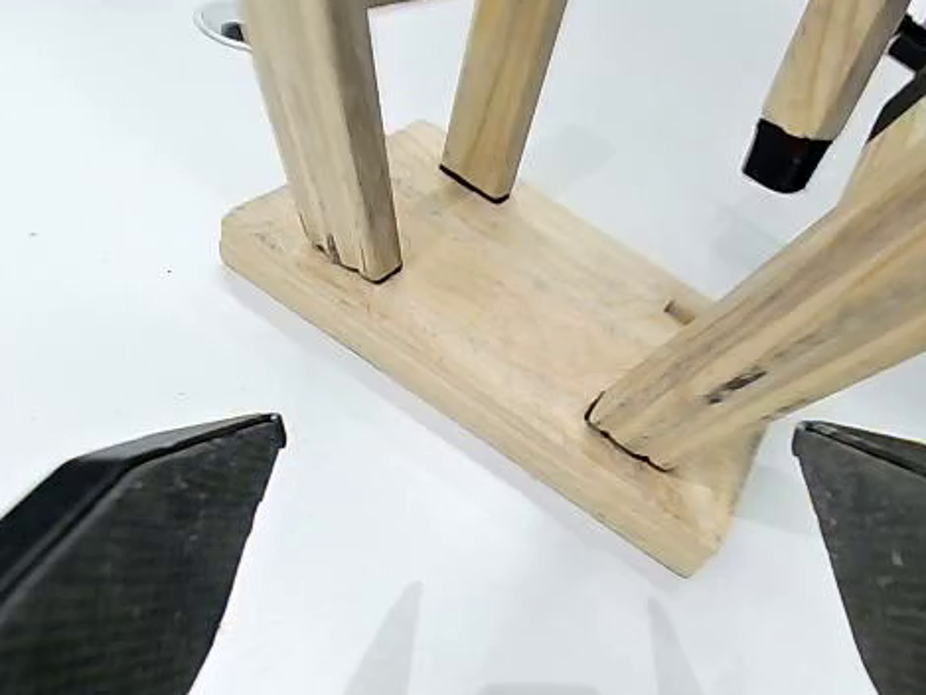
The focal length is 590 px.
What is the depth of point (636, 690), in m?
0.210
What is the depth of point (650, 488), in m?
0.230
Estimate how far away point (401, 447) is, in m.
0.236
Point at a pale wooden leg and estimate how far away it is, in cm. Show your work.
Location: (516, 14)
Edge pixels: (472, 29), (550, 52)
Size in the image = √((550 - 472)² + (52 - 29)²) = 81 px
Physical size ≈ 3.3 cm
Distance from the camera = focal length · physical size / size in the image = 590 · 3.3 / 81 = 24.0 cm
